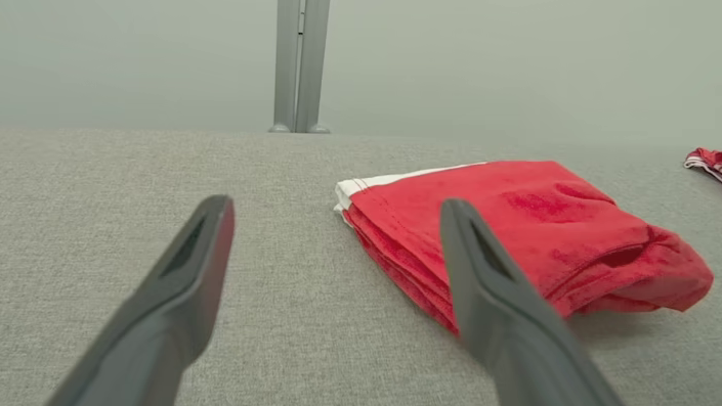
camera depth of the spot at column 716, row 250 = 39.3 centimeters
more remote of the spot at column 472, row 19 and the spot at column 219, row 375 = the spot at column 472, row 19
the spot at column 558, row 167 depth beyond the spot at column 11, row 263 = 7.7 centimeters
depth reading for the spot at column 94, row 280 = 27.5 centimeters
